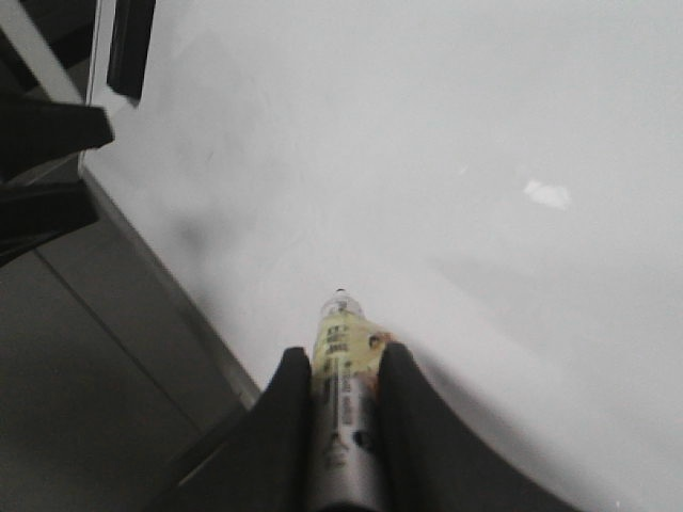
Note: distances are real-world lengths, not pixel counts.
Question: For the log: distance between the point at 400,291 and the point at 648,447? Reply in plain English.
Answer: approx 12.3 cm

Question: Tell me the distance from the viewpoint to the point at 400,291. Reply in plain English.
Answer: Estimated at 26.4 cm.

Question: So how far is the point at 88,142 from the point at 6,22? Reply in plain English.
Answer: Looks like 61.3 cm.

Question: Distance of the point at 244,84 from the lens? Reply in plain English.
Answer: About 37.8 cm from the camera.

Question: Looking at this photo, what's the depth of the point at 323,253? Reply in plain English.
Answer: Depth: 31.3 cm.

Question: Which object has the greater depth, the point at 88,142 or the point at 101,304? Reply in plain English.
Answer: The point at 101,304 is further.

